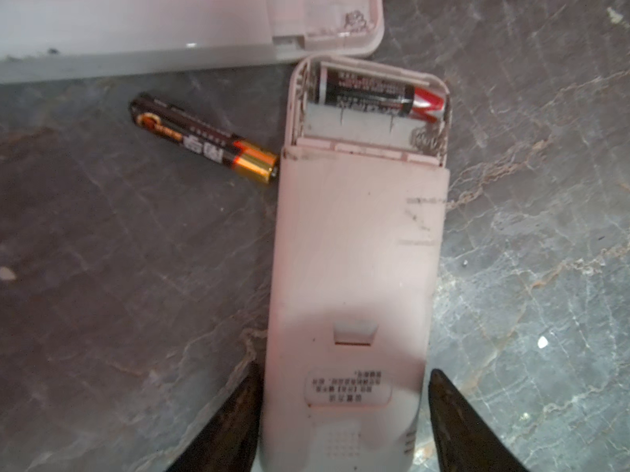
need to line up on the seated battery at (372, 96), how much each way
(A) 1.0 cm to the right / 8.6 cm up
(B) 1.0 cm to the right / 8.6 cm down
(A) 1.0 cm to the right / 8.6 cm up
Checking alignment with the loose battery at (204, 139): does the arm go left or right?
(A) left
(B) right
(A) left
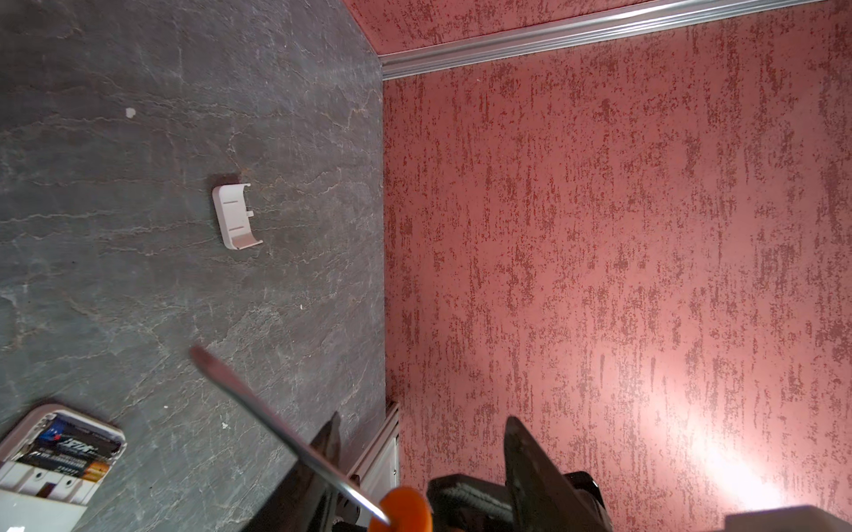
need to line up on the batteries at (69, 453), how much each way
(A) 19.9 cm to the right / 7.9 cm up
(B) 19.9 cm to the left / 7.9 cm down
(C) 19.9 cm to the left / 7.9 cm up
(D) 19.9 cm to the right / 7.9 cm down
(B) 19.9 cm to the left / 7.9 cm down
